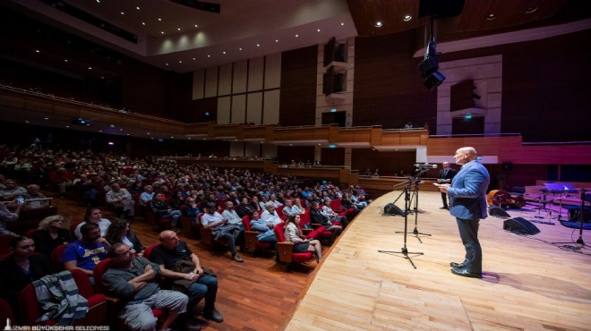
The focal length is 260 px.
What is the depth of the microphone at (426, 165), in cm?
336.7
